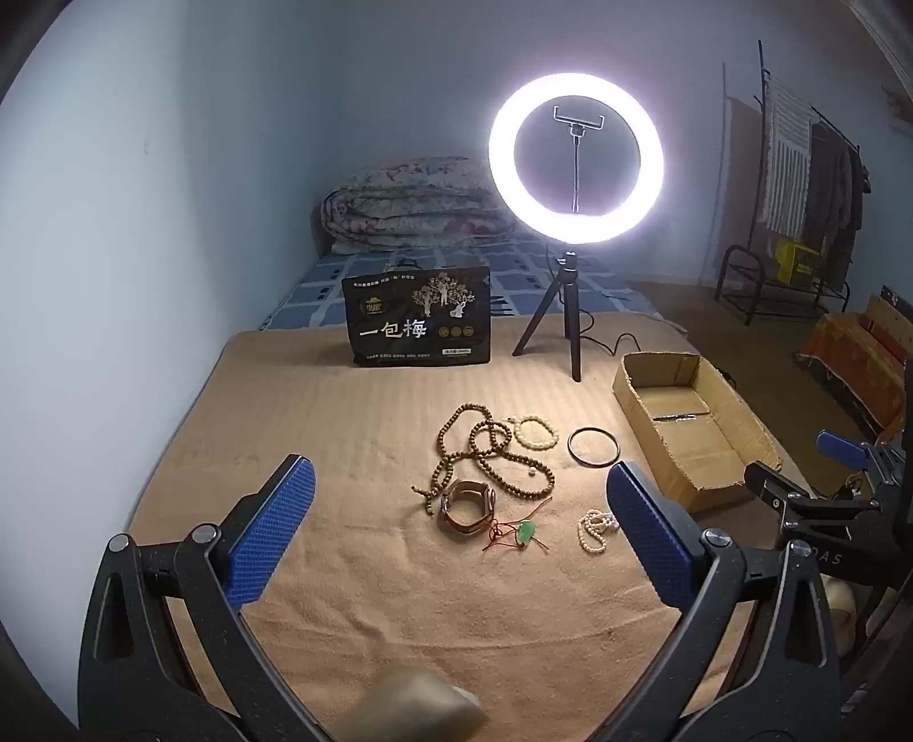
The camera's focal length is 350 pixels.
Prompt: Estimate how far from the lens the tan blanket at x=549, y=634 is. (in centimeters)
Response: Approximately 23.4 cm

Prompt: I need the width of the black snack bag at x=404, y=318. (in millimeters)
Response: Approximately 159 mm

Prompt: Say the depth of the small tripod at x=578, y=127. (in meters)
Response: Approximately 0.390 m

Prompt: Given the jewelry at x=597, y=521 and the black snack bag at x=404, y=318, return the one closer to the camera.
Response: The jewelry

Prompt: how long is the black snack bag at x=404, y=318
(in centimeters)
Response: Approximately 23.6 cm

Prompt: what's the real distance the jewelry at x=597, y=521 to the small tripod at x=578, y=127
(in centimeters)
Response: Approximately 50.3 cm

